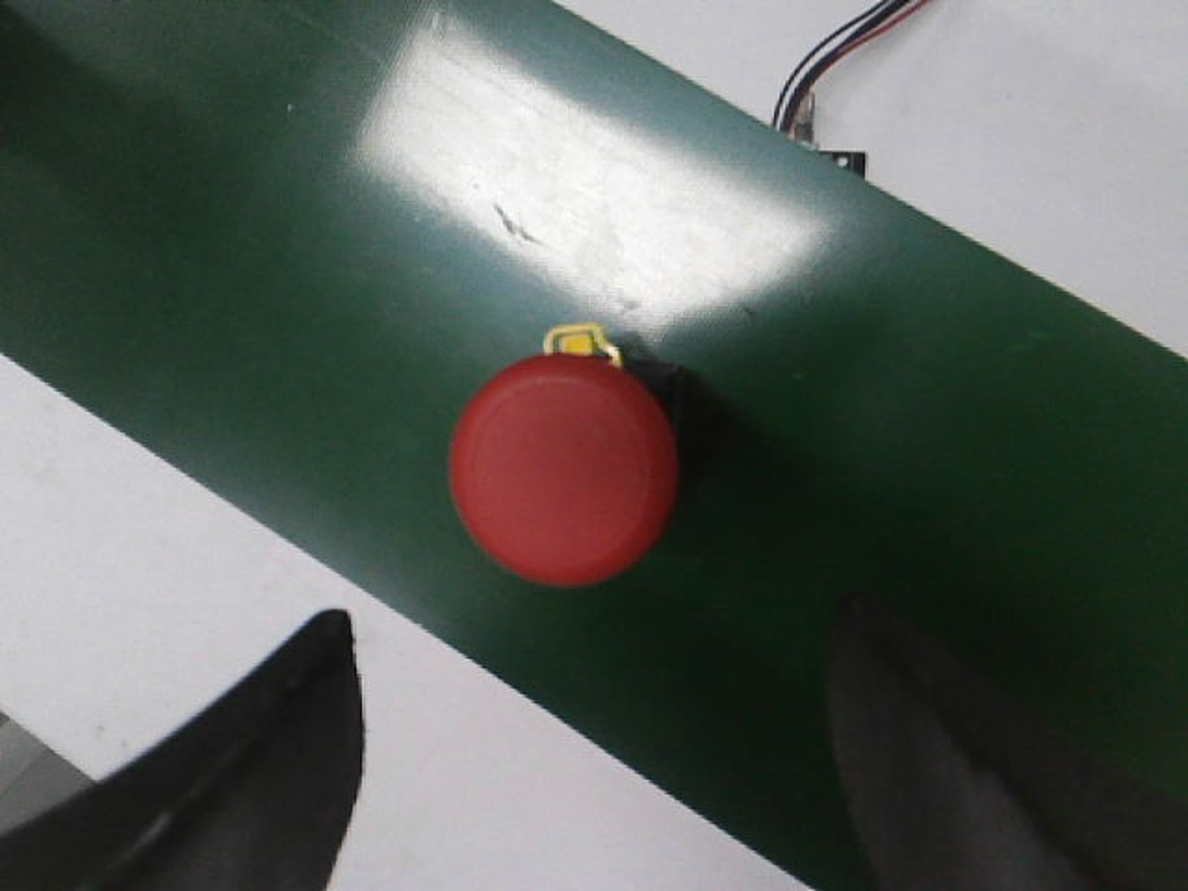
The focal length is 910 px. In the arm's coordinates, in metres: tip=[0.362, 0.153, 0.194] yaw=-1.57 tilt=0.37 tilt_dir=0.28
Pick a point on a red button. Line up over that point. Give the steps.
Red button: pixel (563, 453)
Spot straight below the gripper: (655, 554)
Offset right in the picture: about -0.009 m
Offset up in the picture: about 0.028 m
Picture right, in the arm's axes = (cos(yaw), sin(yaw)) = (cos(-1.57), sin(-1.57)) = (0.001, -1.000)
Picture up, in the arm's axes = (-sin(yaw), cos(yaw)) = (1.000, 0.001)
Move = offset right * picture right + offset up * picture up = -0.009 * (0.001, -1.000) + 0.028 * (1.000, 0.001) = (0.028, 0.009) m
Goal = tip + move = (0.362, 0.153) + (0.028, 0.009) = (0.390, 0.162) m
Distance to move = sqrt(0.028^2 + 0.009^2) = 0.029 m
Lined up to begin with (within 0.02 m)? 0.029 >= 0.02, so no
